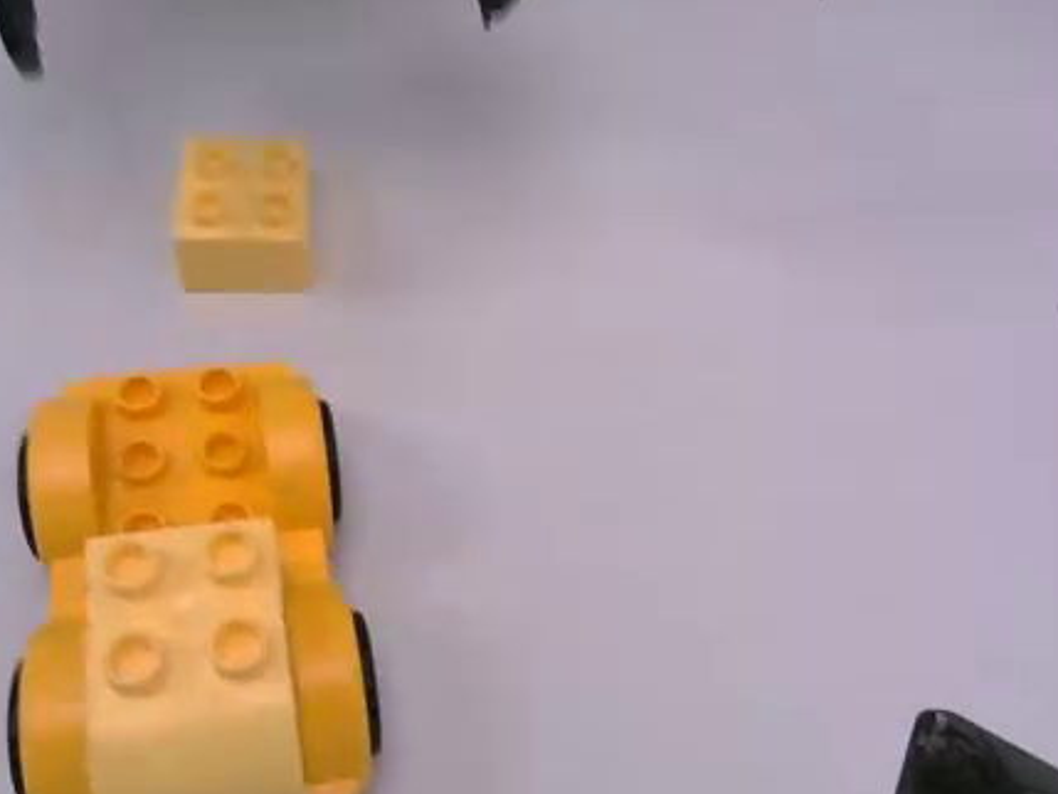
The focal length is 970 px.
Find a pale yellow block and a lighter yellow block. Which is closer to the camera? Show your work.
Pale yellow block: pixel (193, 745), depth: about 14.7 cm
Lighter yellow block: pixel (242, 196), depth: about 23.8 cm
Comparison: 14.7 < 23.8
Closer to the camera: pale yellow block
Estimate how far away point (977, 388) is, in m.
0.253
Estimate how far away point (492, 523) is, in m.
0.217
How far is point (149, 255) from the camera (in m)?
0.252
